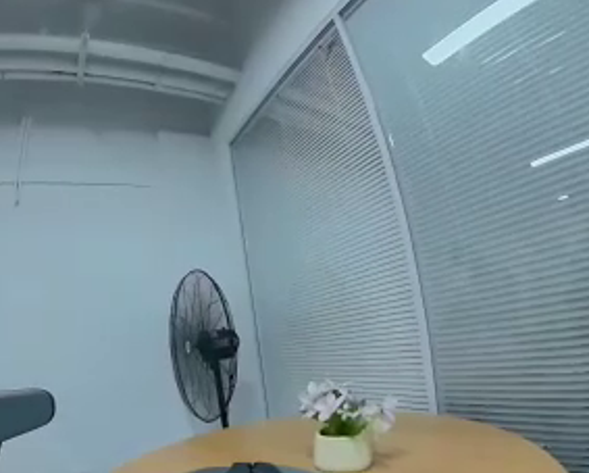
Q1. Which one's further back, pixel (136, 69) or pixel (130, 28)? Format: JSON
A1. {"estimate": "pixel (130, 28)"}

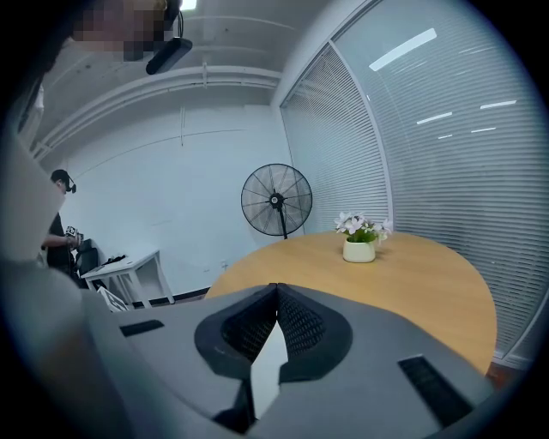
Q2. Which one's further back, pixel (283, 233) or pixel (306, 259)? Format: JSON
A2. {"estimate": "pixel (283, 233)"}

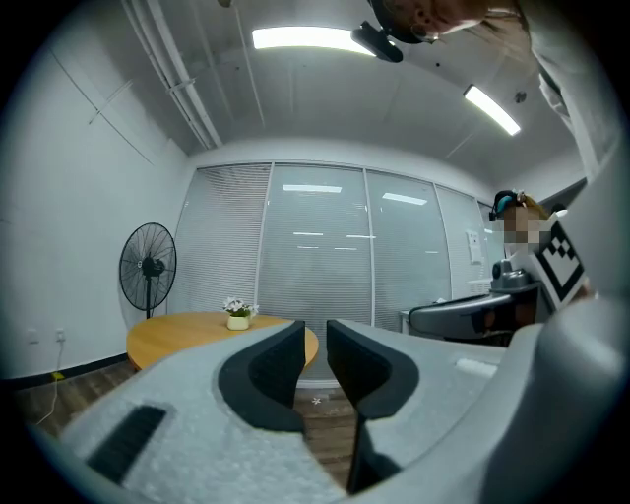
Q3. Which one's further back, pixel (275, 158) or pixel (326, 267)? Format: JSON
A3. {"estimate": "pixel (275, 158)"}

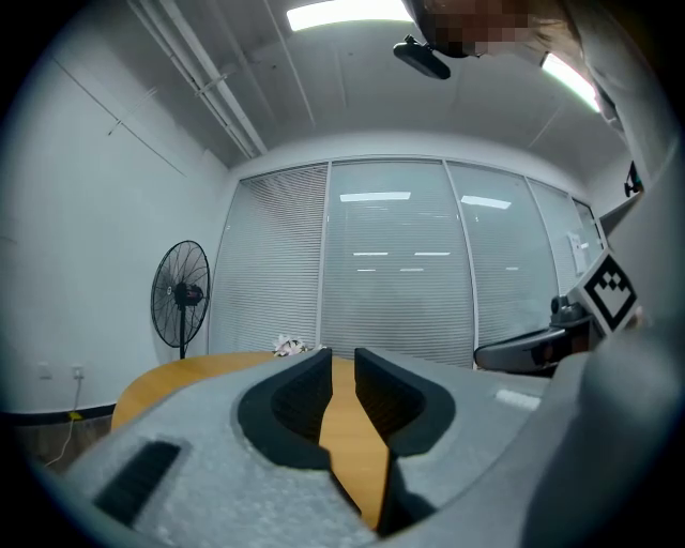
Q4. Which one's further back, pixel (238, 345) or pixel (297, 182)? Format: JSON
A4. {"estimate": "pixel (297, 182)"}

